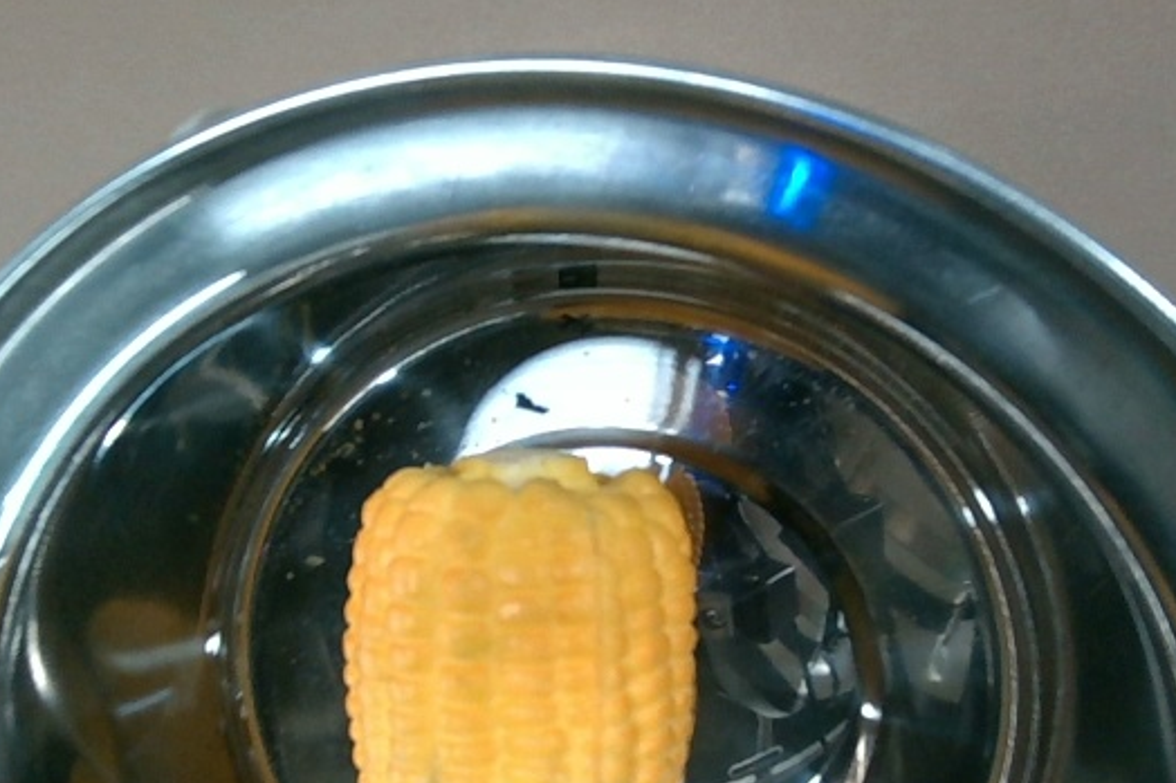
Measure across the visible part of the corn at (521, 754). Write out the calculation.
Real size ≈ 4.6 cm
Opposite edges: (355, 754), (685, 754)
Size in the image = 685 − 355 = 330 px
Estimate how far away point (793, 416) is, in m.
0.174
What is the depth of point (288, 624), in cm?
19.4
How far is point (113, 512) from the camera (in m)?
0.162
